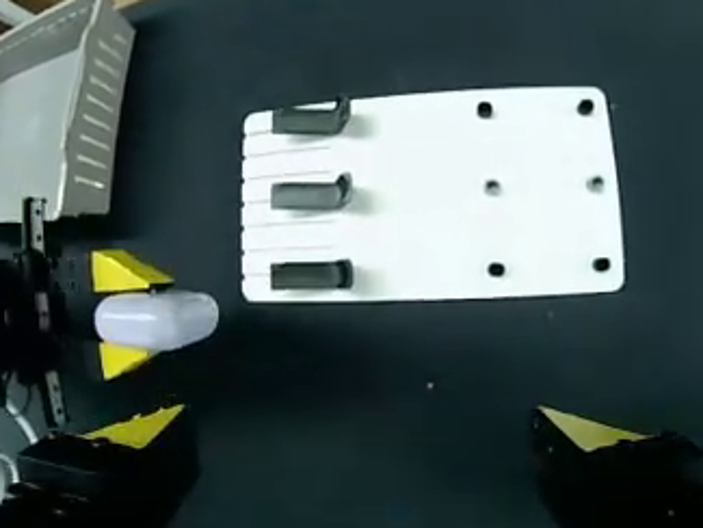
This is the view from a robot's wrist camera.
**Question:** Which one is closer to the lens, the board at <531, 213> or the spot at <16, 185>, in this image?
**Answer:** the board at <531, 213>

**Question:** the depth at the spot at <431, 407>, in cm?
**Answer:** ~33.8 cm

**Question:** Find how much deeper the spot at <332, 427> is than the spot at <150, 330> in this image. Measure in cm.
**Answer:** ~18.4 cm

